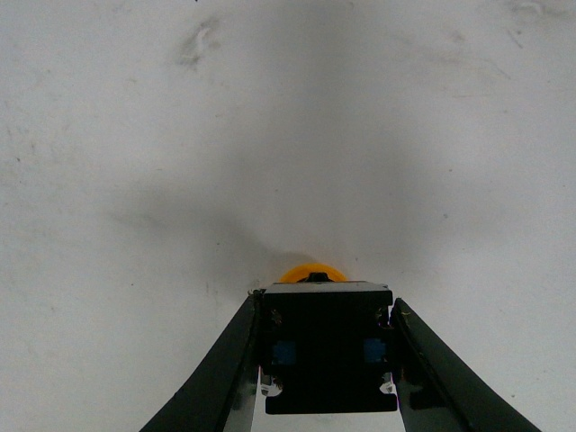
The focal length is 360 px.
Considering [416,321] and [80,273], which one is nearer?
[416,321]

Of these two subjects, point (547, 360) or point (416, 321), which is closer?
point (416, 321)

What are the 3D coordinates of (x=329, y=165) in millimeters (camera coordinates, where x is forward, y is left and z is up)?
(176, -20, 27)

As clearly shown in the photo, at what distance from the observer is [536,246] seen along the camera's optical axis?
0.172m

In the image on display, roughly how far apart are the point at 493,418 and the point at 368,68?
0.164 metres

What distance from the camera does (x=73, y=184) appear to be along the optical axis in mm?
176

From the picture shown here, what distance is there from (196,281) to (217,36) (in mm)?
125

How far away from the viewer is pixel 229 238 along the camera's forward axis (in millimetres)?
173

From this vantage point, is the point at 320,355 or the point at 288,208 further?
the point at 288,208

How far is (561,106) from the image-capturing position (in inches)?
7.05

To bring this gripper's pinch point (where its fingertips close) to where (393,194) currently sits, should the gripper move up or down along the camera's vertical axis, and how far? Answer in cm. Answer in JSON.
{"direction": "up", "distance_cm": 3.4}

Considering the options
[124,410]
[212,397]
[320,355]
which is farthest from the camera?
[124,410]

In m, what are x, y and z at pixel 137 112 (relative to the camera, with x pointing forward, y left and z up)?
(0.179, 0.076, 0.054)

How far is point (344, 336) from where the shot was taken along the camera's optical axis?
8.7 cm

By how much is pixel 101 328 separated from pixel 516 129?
0.225m

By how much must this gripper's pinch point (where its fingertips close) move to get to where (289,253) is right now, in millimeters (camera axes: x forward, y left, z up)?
(70, 9, 6)

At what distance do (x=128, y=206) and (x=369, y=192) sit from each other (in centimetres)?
11.8

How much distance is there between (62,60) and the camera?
183mm

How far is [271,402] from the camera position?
8.6 centimetres

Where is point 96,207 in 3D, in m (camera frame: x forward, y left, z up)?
(0.175, 0.094, 0.007)

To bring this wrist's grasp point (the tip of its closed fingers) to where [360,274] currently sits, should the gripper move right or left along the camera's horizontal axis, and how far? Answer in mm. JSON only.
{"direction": "right", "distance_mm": 25}

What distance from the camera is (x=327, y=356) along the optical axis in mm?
86

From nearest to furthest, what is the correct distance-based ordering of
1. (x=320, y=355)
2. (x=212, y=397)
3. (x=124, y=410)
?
(x=212, y=397), (x=320, y=355), (x=124, y=410)

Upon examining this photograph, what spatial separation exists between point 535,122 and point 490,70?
35mm

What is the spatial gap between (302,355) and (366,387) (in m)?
0.017

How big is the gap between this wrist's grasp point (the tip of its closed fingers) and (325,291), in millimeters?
14

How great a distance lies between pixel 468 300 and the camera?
0.557 ft
